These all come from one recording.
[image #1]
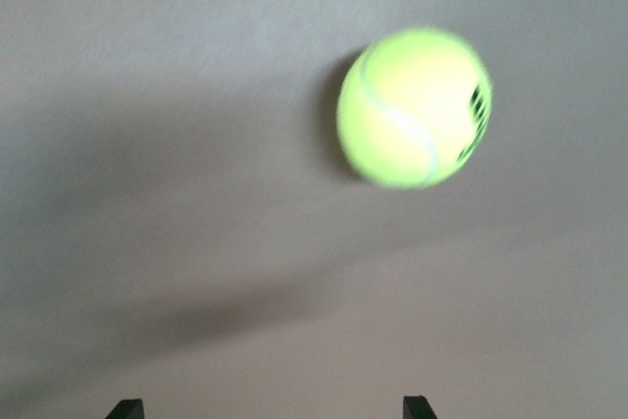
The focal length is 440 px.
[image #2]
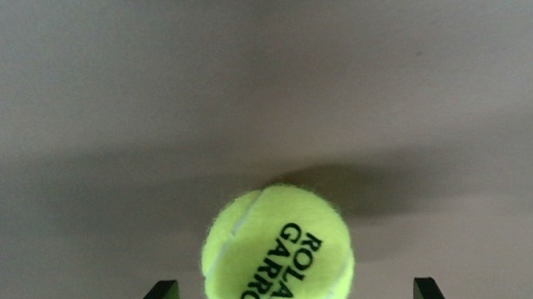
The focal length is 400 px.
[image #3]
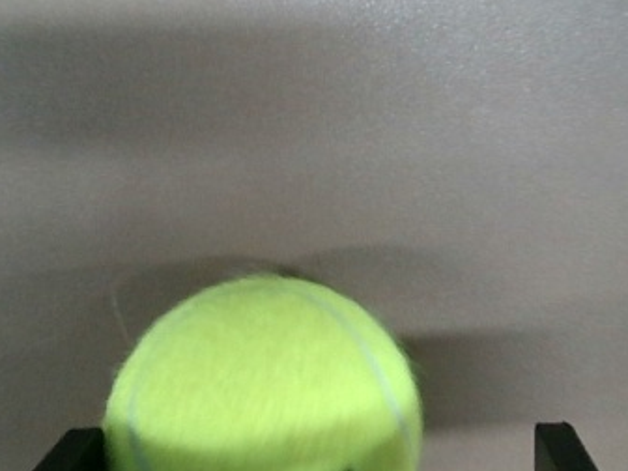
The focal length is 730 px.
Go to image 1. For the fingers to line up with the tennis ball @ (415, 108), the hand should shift 56mm right.
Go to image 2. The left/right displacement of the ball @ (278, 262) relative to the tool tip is 7mm left.
